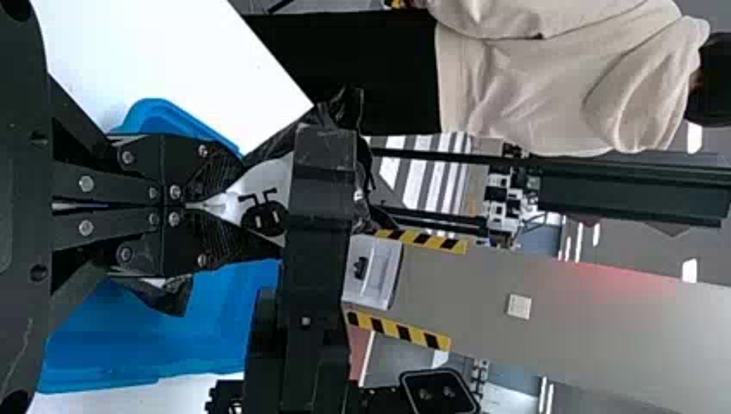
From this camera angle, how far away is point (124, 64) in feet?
1.161

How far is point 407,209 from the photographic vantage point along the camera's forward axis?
297.6 cm

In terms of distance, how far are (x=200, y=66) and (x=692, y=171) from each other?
1.931m

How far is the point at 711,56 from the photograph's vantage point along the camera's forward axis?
82.4 cm

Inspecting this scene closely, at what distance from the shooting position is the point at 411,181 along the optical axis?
377.5cm

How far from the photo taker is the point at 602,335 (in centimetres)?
204.4

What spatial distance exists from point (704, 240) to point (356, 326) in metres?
3.743

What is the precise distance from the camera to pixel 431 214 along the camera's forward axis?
287.9 centimetres

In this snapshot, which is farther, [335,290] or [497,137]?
[497,137]

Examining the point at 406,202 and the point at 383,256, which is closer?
the point at 383,256

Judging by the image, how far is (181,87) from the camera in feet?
1.360

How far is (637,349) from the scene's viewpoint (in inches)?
77.44

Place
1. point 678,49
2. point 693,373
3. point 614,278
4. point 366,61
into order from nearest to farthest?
1. point 678,49
2. point 366,61
3. point 693,373
4. point 614,278

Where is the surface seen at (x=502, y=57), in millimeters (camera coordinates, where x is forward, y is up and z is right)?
(916, 365, 337)

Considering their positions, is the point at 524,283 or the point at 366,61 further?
the point at 524,283

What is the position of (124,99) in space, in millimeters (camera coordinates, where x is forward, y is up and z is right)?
(358, 103, -233)

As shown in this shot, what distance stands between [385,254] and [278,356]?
229.4 centimetres

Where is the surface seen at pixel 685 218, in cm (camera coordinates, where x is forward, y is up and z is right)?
(162.5, -5.5, 140.5)

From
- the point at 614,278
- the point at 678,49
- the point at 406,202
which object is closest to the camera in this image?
the point at 678,49

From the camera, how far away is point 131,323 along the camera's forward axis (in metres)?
0.389

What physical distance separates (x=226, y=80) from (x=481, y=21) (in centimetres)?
65.9

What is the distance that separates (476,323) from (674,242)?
3.311 meters

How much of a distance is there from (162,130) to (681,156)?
206.8 centimetres
